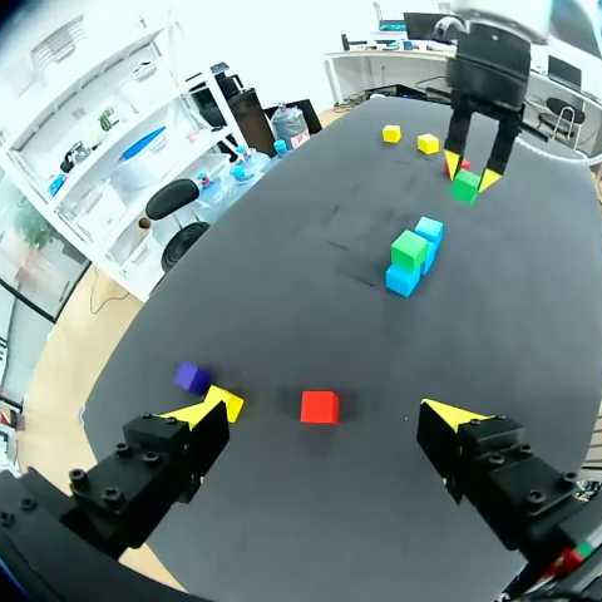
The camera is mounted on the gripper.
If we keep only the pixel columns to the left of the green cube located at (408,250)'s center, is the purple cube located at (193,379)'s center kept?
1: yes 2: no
1
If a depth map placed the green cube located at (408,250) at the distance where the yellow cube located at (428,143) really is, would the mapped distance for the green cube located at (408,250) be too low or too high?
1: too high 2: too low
1
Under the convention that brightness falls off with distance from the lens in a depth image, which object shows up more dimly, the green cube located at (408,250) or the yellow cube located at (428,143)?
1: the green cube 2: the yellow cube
2
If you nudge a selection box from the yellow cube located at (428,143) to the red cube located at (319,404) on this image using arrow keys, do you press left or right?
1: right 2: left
2
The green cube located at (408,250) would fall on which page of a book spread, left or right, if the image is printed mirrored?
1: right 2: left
2
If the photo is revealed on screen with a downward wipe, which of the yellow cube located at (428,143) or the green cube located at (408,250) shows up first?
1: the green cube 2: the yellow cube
2
